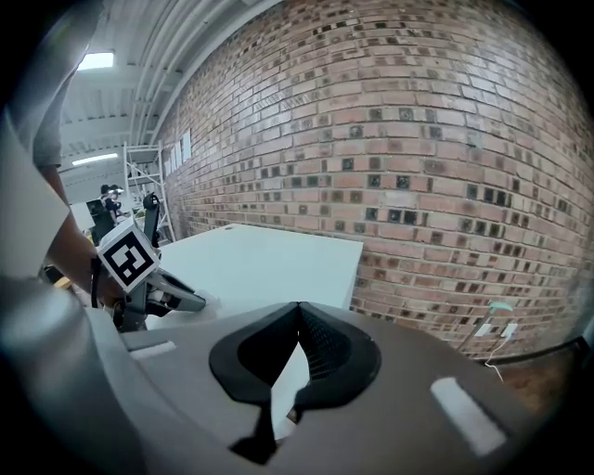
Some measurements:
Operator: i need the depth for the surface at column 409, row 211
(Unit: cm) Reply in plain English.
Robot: I'd estimate 40.9 centimeters.
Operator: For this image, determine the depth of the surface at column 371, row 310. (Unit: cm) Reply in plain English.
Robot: It's about 58.3 centimeters away.
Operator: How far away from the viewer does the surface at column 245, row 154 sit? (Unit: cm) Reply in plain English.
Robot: 69.3 centimeters or so.
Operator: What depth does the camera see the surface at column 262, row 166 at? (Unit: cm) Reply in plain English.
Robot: 66.3 centimeters, roughly.
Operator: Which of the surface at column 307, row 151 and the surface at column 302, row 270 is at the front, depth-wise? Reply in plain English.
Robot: The nearer one is the surface at column 302, row 270.
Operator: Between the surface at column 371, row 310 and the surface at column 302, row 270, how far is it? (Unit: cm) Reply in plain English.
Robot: Estimated: 49.1 centimeters.
